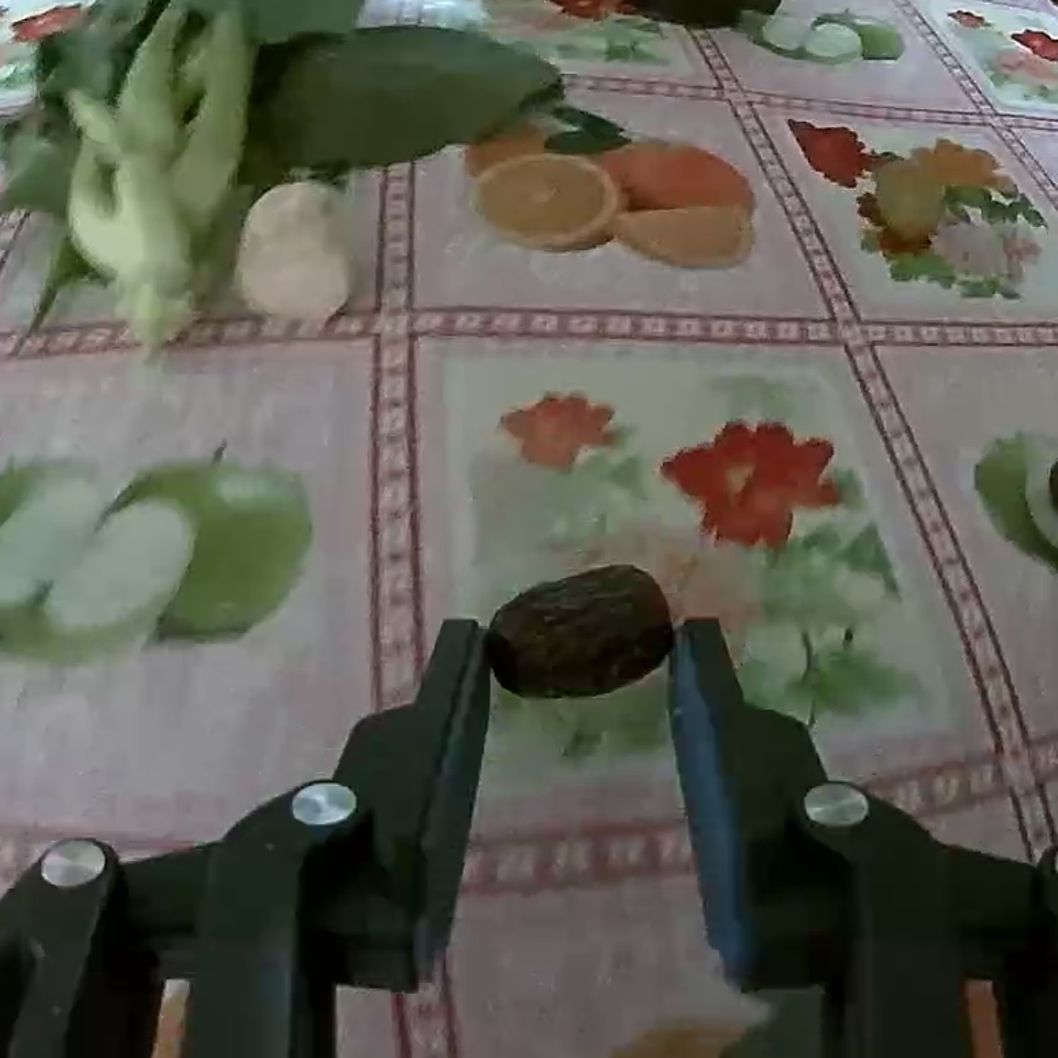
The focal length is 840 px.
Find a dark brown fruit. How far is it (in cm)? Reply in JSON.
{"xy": [582, 651], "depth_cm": 11.8}
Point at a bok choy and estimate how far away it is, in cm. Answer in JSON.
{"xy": [179, 115], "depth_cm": 19.0}
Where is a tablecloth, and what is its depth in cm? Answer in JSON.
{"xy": [384, 443], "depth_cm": 17.5}
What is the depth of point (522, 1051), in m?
0.107
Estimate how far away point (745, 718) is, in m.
0.094
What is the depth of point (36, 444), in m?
0.162
